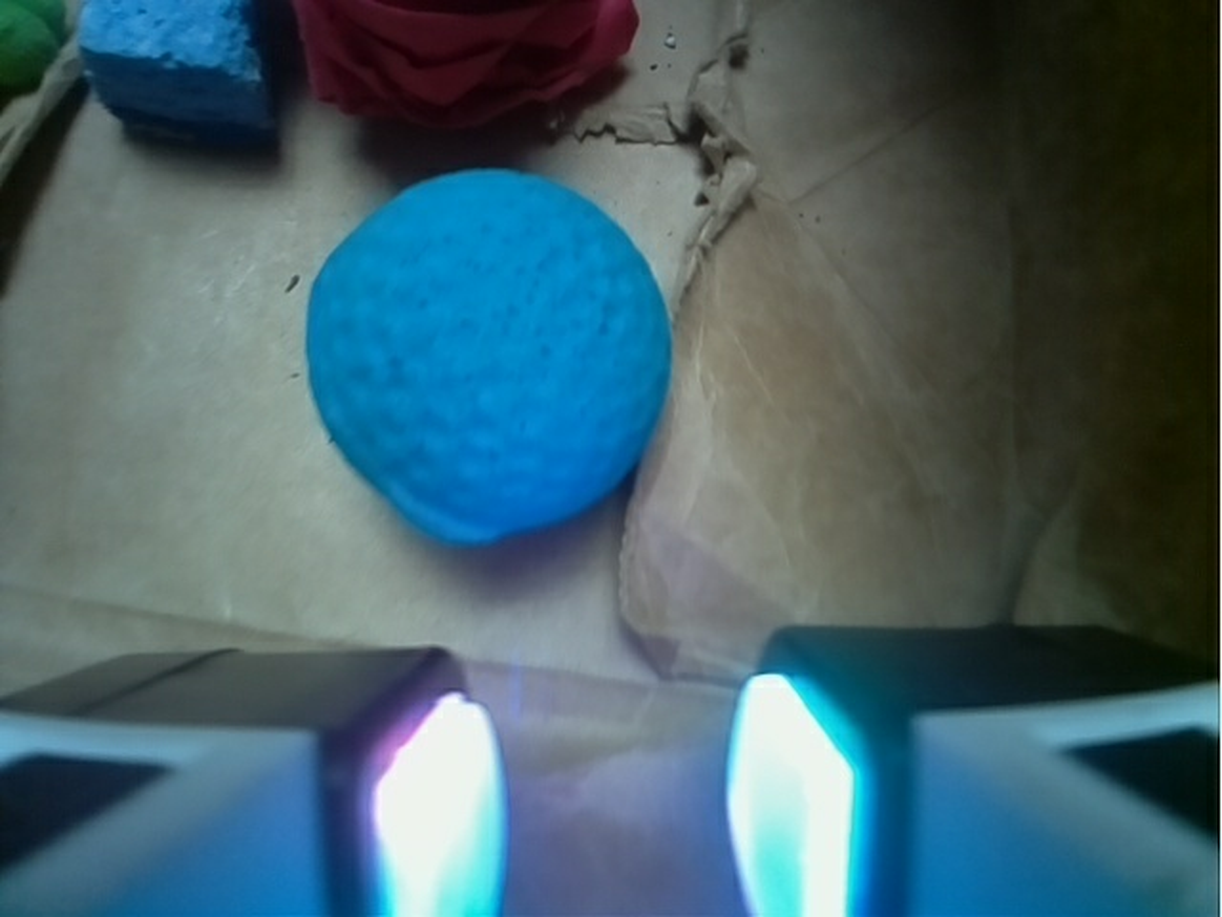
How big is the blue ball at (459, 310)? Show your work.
True size ≈ 3.6 cm
Edges: (383, 209), (600, 497)
Size in pixels = sqrt((600 - 383)^2 + (497 - 209)^2) = 361 px
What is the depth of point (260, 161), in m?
0.09
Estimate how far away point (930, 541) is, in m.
0.09
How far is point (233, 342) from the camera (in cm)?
8.9
